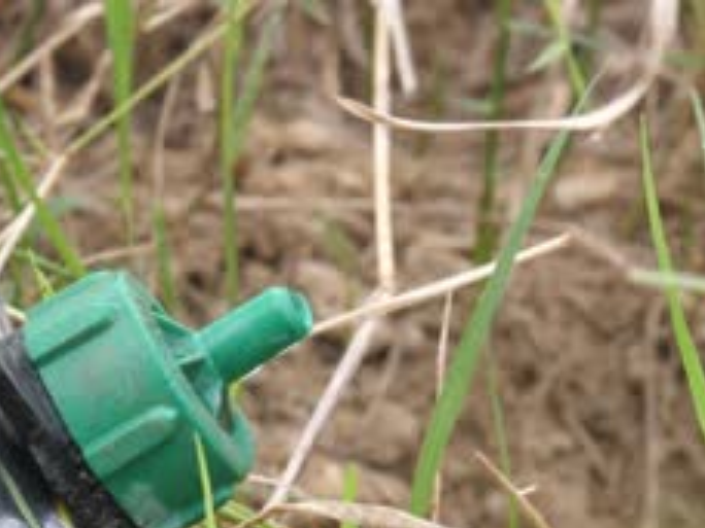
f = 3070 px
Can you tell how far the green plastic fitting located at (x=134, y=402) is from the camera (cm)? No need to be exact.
29 cm.
